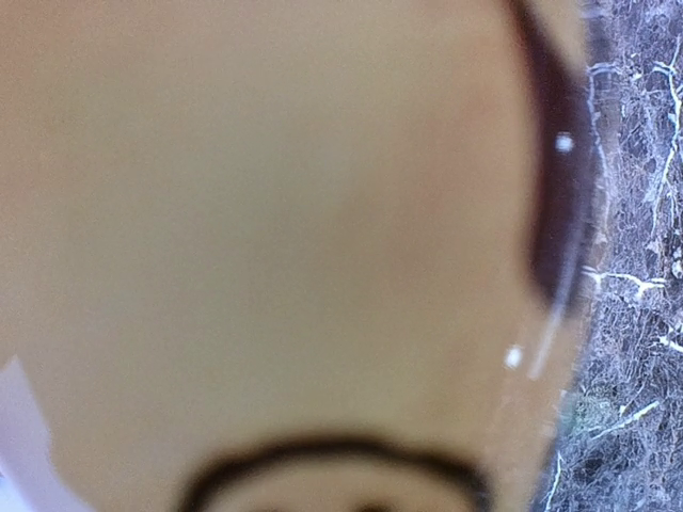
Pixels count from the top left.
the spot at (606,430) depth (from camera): 27cm
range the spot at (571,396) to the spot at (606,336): 8cm
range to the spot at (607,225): 32cm
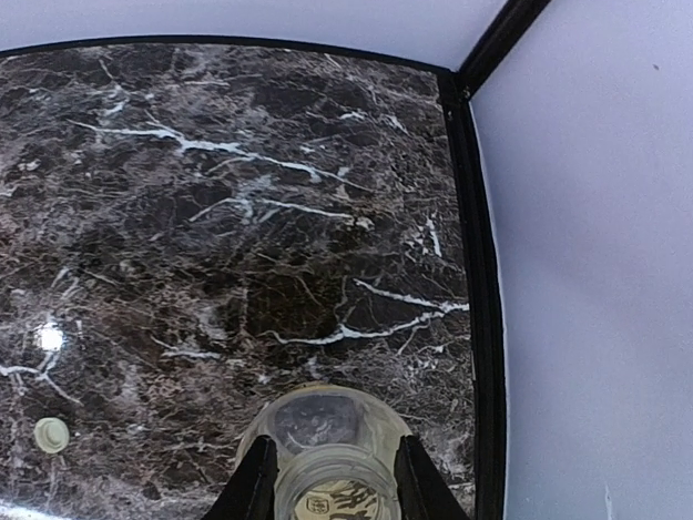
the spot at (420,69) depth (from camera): 46cm
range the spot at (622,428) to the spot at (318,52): 49cm
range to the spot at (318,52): 40cm
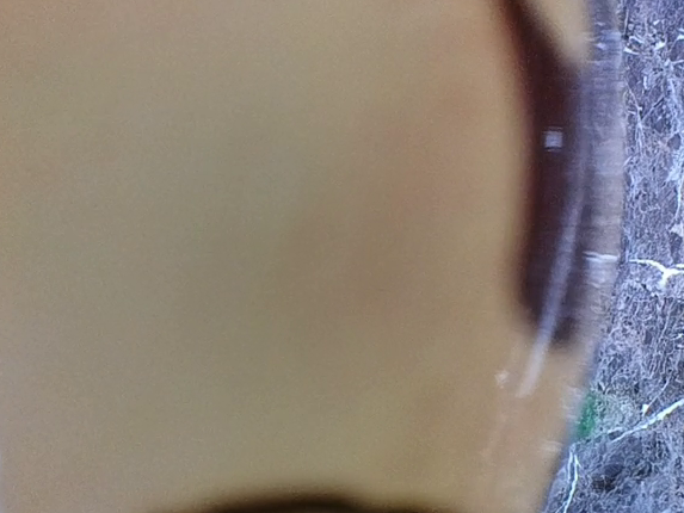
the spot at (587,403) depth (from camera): 35cm
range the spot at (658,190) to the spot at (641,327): 13cm
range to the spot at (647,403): 28cm
